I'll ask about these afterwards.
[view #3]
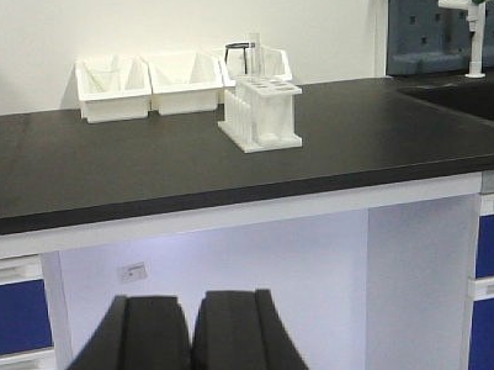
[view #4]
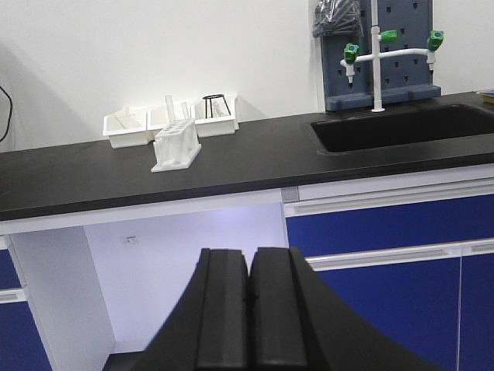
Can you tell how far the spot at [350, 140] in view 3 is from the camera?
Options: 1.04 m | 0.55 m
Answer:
1.04 m
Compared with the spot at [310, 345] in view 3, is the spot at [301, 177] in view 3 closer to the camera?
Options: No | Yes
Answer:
Yes
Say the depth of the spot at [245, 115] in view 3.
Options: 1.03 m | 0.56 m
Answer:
1.03 m
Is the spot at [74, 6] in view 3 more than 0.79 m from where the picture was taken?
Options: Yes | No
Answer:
Yes
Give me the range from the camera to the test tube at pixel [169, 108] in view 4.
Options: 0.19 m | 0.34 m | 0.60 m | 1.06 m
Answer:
1.06 m
